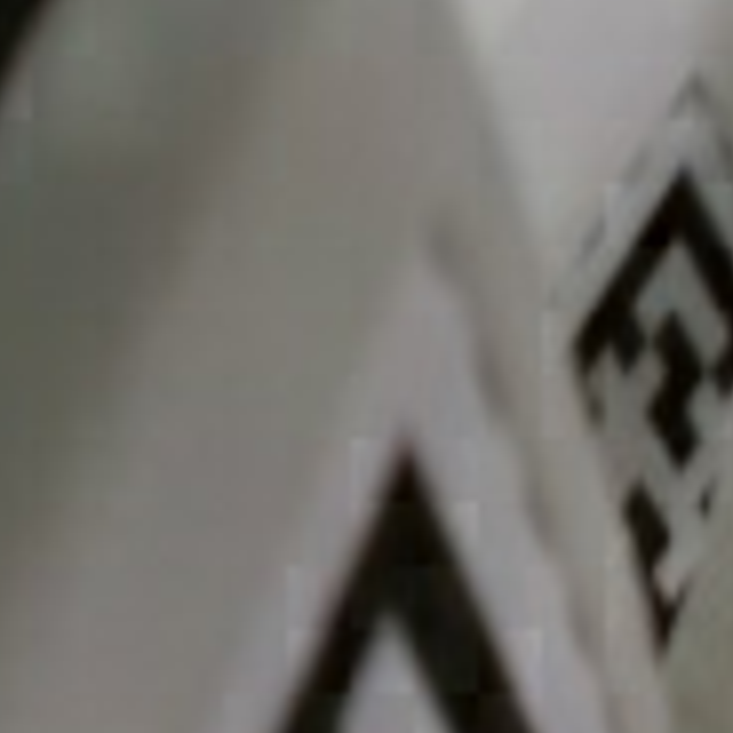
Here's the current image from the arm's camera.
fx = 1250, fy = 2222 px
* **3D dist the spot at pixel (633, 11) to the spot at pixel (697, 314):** 1.7 cm
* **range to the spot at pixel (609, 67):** 9.9 cm
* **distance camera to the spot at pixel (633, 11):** 9.8 cm
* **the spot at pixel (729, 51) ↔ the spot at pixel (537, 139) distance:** 1.7 cm
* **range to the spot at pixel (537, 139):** 9.8 cm
